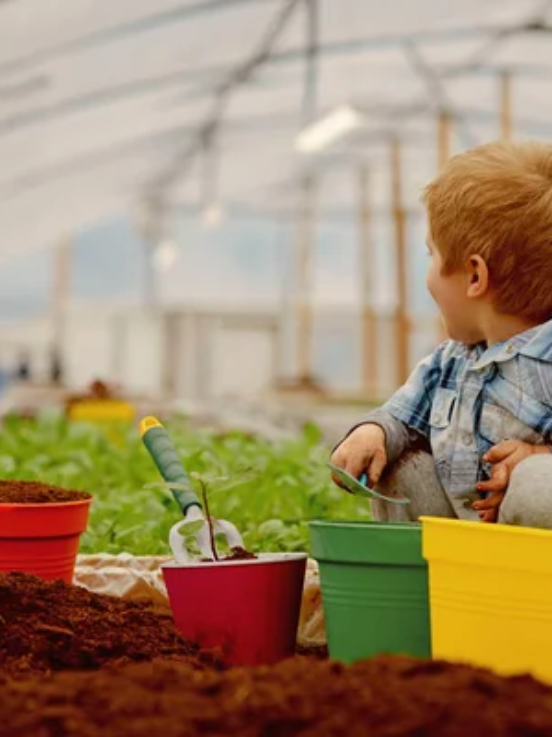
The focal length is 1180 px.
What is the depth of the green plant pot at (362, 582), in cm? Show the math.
Opposite edges: (351, 521), (351, 662)
True span ≈ 16.7 cm
Span in pixels = 662 - 521 = 141 px
Distance from the camera = focal length * true span / span in pixels = 1180 * 16.7 / 141 = 139.8 cm
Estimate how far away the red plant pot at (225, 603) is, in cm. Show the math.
Opposite edges: (162, 577), (305, 577)
True span ≈ 19.0 cm
Span in pixels = 305 - 162 = 143 px
Distance from the camera = focal length * true span / span in pixels = 1180 * 19.0 / 143 = 156.8 cm
